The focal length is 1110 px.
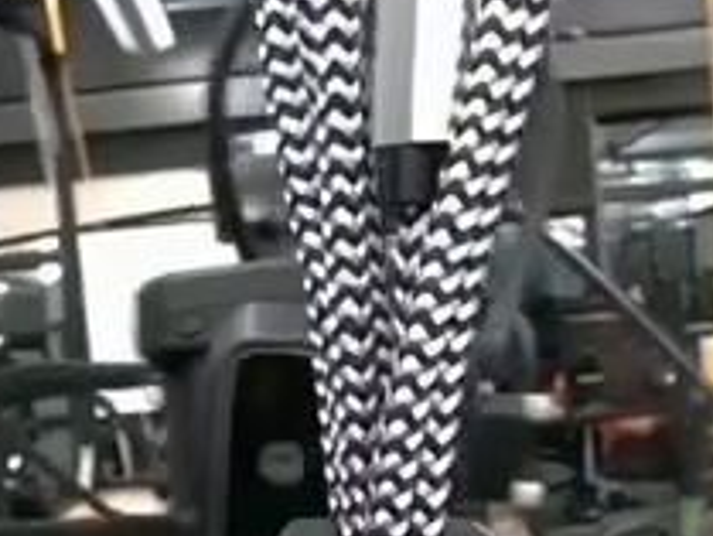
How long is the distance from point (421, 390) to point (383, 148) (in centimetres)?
2.1

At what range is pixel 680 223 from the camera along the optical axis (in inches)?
184.96

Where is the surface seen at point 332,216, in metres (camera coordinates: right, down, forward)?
(-0.002, -0.004, 0.097)

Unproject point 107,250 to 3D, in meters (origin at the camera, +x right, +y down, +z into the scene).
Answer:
(-1.047, -0.067, 4.602)

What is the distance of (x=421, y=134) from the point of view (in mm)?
97

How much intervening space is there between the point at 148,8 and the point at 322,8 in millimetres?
3611

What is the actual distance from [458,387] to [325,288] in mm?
15

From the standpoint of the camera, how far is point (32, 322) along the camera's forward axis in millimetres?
4636

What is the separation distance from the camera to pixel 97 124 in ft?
15.416

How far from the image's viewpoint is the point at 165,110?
184.93 inches

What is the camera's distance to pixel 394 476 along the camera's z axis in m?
0.092

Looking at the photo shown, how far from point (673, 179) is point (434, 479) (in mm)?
4807

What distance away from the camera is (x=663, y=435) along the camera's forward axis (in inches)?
174.49

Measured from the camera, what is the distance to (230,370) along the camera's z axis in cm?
20.8

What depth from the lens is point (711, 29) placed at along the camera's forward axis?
4721 millimetres

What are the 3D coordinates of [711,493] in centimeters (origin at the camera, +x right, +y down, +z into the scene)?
(140.7, 90.0, 440.0)
